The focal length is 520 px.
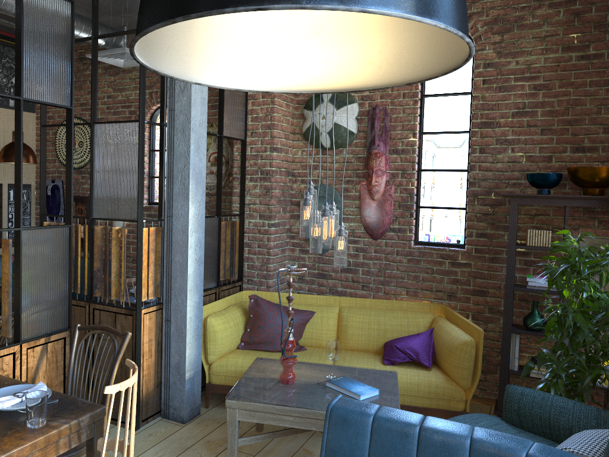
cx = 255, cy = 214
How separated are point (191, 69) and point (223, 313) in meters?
3.26

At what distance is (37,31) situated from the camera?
2.74m

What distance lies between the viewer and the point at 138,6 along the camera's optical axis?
4.87 meters

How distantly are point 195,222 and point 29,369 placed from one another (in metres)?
1.40

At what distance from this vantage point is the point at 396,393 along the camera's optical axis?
119 inches

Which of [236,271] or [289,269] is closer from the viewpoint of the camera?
[289,269]

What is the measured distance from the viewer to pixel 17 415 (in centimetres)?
210

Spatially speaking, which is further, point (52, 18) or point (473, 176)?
point (473, 176)

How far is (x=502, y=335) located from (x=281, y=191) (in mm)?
2111

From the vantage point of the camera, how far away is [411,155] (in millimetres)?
4356

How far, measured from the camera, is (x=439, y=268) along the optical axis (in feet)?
14.0

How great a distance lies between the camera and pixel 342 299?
443 centimetres

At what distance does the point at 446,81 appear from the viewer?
4.32 metres

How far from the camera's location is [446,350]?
368cm

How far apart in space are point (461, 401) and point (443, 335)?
48 cm

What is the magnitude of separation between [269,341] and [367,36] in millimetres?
3335

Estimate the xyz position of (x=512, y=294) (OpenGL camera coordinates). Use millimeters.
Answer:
(1821, -564, -3702)

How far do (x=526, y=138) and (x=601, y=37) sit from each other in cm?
83

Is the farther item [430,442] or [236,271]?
[236,271]

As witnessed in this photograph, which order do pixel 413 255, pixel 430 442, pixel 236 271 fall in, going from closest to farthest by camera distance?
pixel 430 442
pixel 413 255
pixel 236 271

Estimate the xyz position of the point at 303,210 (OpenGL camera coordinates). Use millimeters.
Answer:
(277, 27, -3010)

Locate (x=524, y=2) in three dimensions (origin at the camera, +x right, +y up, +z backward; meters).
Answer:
(2.01, 1.59, -3.92)

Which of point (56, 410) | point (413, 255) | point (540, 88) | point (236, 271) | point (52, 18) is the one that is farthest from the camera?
point (236, 271)
